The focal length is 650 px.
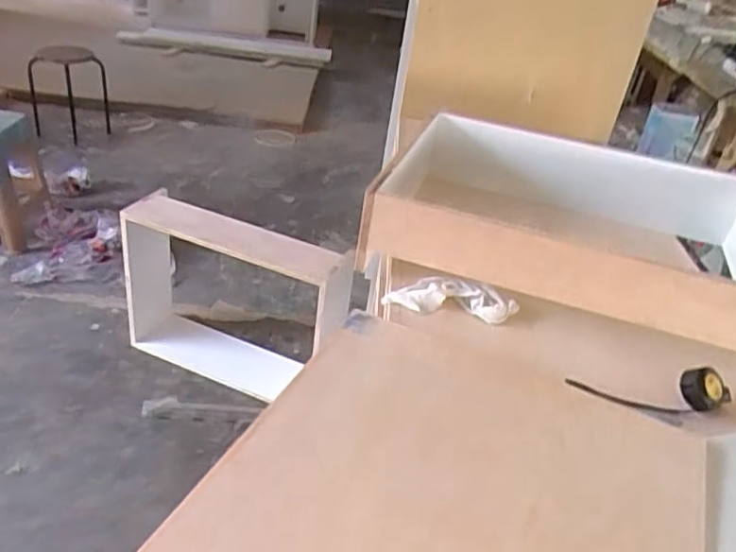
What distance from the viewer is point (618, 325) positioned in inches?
38.72

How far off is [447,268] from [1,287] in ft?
6.138

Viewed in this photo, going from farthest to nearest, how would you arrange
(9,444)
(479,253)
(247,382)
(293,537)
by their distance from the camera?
1. (247,382)
2. (9,444)
3. (479,253)
4. (293,537)

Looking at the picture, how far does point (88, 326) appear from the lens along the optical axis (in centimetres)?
212.0

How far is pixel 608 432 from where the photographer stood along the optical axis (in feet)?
2.734

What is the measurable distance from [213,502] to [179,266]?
194.3 centimetres

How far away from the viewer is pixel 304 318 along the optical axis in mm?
2274

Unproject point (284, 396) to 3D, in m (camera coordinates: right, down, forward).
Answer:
(-0.107, 0.154, 0.822)

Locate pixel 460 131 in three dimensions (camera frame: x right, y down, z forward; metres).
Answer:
(0.192, -0.301, 1.355)

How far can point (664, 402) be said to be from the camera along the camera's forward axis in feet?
2.899

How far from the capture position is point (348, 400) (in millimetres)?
801

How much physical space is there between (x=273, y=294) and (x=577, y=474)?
5.743ft

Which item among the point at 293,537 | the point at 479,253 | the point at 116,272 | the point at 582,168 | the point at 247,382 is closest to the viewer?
the point at 293,537

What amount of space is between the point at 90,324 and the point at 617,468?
182.7cm

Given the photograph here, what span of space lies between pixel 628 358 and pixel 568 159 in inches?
20.25

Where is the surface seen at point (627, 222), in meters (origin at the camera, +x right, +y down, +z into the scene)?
(0.531, -0.109, 1.345)

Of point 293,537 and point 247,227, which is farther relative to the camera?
point 247,227

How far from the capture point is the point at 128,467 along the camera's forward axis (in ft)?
5.419

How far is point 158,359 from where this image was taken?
6.648 ft

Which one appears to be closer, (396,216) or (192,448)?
(396,216)

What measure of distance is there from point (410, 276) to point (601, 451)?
1.340ft

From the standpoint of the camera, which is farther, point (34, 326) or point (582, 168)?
point (34, 326)

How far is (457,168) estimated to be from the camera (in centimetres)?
141.0
